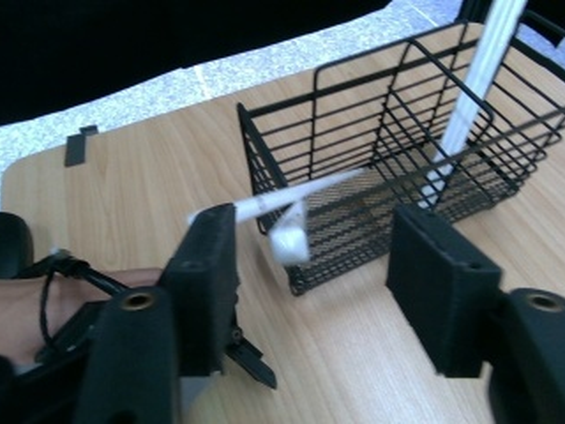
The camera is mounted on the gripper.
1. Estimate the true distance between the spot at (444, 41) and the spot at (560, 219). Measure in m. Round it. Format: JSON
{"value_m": 0.27}
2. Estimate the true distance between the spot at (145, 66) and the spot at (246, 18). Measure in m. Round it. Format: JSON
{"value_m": 0.35}
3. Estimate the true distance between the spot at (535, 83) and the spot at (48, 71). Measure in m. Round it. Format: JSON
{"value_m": 1.18}
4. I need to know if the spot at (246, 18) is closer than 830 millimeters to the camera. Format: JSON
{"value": false}
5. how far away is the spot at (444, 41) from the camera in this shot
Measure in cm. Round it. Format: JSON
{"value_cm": 48}
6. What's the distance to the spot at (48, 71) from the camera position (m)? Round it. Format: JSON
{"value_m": 1.08}
